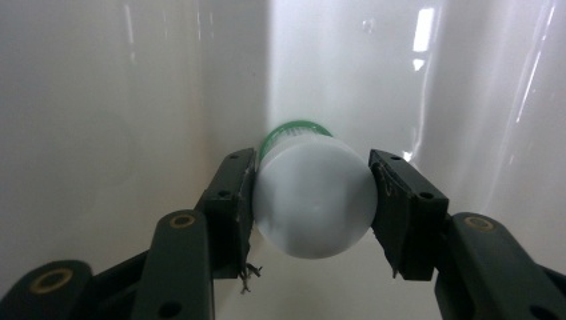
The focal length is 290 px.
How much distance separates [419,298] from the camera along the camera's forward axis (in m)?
0.184

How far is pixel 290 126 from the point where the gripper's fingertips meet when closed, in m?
0.040

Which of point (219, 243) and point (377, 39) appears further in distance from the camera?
point (377, 39)

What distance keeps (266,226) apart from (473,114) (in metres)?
0.118

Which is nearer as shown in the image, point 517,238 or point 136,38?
point 136,38

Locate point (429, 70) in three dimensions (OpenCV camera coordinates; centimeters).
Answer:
(6.8, -4.2, 13.4)

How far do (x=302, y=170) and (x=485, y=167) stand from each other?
0.389ft

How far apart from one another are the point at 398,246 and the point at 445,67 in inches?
3.82

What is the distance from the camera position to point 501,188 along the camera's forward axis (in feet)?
0.506

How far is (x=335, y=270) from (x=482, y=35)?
0.472 feet

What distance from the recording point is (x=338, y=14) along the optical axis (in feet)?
0.415

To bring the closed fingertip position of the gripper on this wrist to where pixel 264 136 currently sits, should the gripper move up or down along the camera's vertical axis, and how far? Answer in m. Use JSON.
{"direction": "up", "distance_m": 0.018}

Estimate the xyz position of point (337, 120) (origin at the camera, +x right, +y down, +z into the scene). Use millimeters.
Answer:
(27, -19, 143)

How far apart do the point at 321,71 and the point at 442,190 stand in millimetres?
92

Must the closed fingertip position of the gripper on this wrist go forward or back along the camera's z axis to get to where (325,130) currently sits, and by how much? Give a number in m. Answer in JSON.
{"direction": "forward", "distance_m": 0.031}

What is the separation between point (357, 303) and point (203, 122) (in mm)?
148

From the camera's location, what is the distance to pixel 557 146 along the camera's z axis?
14.5cm

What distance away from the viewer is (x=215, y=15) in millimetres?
127

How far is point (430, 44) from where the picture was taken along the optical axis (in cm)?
13.0

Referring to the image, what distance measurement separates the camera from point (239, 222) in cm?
7.5

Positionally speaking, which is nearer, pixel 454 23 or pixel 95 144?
pixel 454 23

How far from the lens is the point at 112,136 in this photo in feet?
0.480

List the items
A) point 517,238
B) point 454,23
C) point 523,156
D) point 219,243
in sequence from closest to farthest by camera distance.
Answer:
1. point 219,243
2. point 454,23
3. point 523,156
4. point 517,238

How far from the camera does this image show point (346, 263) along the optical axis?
17.5 centimetres

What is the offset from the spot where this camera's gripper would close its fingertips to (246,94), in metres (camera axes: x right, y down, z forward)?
(-0.026, -0.038, 0.027)

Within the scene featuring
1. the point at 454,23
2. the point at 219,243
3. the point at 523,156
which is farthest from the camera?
the point at 523,156

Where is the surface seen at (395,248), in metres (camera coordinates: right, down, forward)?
(0.031, 0.024, 0.079)
